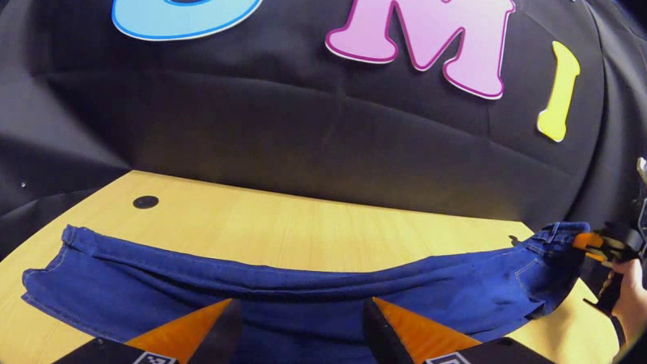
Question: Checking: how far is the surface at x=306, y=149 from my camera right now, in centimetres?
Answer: 47.6 cm

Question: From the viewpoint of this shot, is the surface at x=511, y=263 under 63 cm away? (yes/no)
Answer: Yes

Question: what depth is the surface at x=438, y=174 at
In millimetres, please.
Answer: 518 mm

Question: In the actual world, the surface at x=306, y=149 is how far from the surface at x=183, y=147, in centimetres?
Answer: 24.7 cm

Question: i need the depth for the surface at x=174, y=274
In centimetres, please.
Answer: 25.3 cm

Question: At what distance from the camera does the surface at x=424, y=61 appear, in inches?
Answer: 15.3 in

